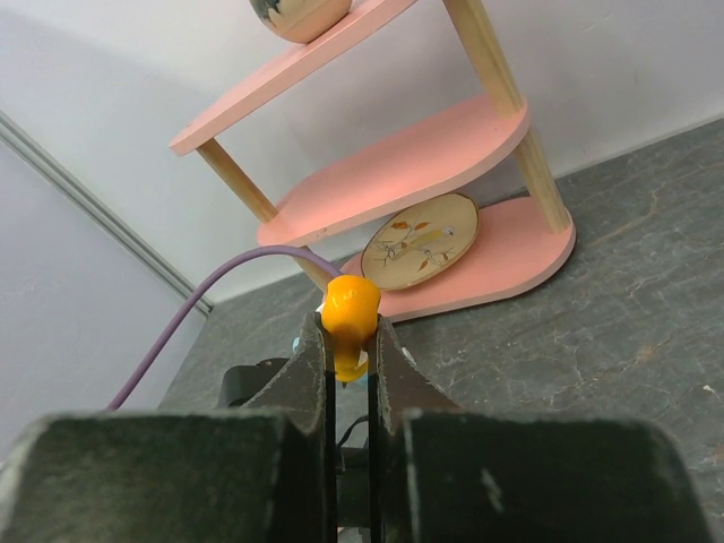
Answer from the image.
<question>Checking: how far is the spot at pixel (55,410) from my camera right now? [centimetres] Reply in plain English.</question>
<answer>In camera coordinates, the spot at pixel (55,410) has a depth of 77.9 cm.</answer>
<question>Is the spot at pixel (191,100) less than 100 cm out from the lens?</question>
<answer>Yes.</answer>
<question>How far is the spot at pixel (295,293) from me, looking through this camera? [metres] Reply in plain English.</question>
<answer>Measured from the camera, the spot at pixel (295,293) is 0.869 m away.</answer>
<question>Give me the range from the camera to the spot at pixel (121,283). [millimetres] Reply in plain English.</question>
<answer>Looking through the camera, the spot at pixel (121,283) is about 955 mm away.</answer>
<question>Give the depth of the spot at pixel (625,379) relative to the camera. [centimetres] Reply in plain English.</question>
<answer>The spot at pixel (625,379) is at a depth of 40.3 cm.</answer>
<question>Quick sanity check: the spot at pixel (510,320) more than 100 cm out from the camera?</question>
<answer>No.</answer>
